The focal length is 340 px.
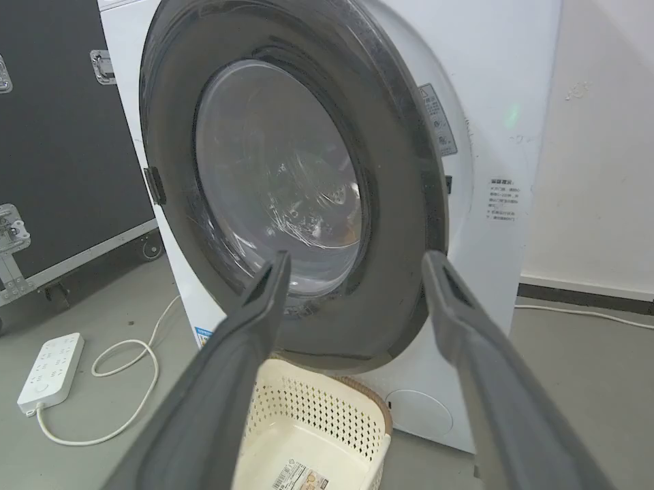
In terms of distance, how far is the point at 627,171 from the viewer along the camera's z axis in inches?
27.33

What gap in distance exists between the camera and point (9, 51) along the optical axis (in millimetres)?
831

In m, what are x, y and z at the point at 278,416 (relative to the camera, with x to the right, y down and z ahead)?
(-0.095, 0.335, 0.657)

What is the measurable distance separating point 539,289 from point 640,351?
257 millimetres

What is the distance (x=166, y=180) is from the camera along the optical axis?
53.3cm

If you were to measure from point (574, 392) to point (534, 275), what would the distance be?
1.105ft

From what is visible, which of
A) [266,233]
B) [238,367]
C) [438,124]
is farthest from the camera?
[266,233]

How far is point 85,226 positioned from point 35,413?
57.2cm

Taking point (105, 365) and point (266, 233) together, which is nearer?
point (266, 233)

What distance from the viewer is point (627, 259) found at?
757mm

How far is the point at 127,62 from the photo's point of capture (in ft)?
1.659

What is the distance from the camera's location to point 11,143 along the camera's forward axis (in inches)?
34.49

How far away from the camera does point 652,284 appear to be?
0.753m

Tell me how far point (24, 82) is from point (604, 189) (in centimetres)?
148.1

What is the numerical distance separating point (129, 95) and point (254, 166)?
0.755 feet

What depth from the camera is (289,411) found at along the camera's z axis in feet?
2.145

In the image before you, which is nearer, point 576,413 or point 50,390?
point 576,413

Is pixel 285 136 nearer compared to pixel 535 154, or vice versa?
pixel 535 154

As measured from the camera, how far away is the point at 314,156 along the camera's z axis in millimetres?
458

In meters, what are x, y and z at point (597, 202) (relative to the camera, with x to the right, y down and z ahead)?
(0.647, -0.102, 0.745)

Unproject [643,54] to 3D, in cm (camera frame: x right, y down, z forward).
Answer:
(63.8, -38.7, 60.1)

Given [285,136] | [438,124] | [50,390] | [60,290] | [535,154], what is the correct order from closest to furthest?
1. [535,154]
2. [438,124]
3. [285,136]
4. [50,390]
5. [60,290]

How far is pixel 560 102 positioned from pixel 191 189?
31.17 inches
